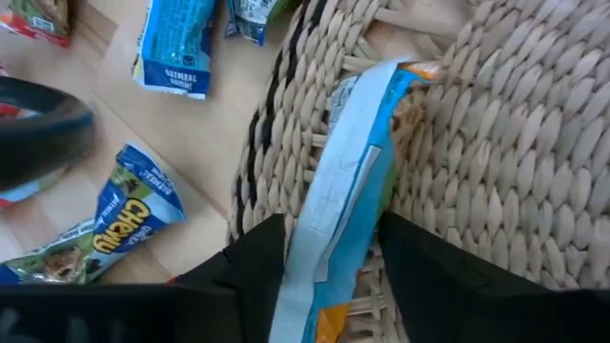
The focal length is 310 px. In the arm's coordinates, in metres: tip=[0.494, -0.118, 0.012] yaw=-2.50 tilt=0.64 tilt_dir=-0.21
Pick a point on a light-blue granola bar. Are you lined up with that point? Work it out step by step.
Light-blue granola bar: pixel (353, 162)
Where the gripper would land if lowered vertically: (335, 227)
Gap right in the picture ≈ 0.014 m
Gap up in the picture ≈ 0.020 m
Picture right, in the arm's axes = (cos(yaw), sin(yaw)) = (cos(-2.50), sin(-2.50)) = (-0.801, -0.598)
Picture up, in the arm's axes = (-sin(yaw), cos(yaw)) = (0.598, -0.801)
Move = gap right × picture right + gap up × picture up = 0.014 × (-0.801, -0.598) + 0.020 × (0.598, -0.801) = (0.001, -0.024) m
New position = tip + move = (0.494, -0.118) + (0.001, -0.024) = (0.495, -0.142) m
Distance to move = √(0.001² + (-0.024)²) = 0.024 m
Lined up (within 0.02 m)? 0.024 ≥ 0.02, so no
